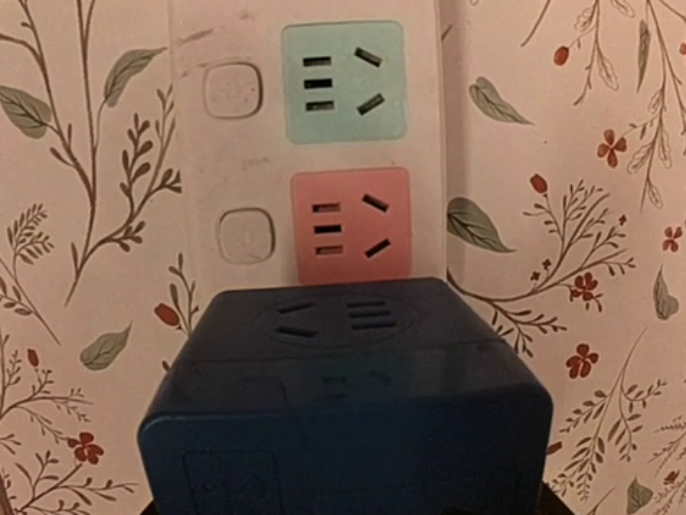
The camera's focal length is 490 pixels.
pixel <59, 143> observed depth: 15.7 cm
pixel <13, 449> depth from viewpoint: 19.4 cm
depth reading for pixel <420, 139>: 13.6 cm
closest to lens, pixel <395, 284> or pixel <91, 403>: pixel <395, 284>
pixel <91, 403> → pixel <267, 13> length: 17.0 cm
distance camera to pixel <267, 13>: 12.3 cm
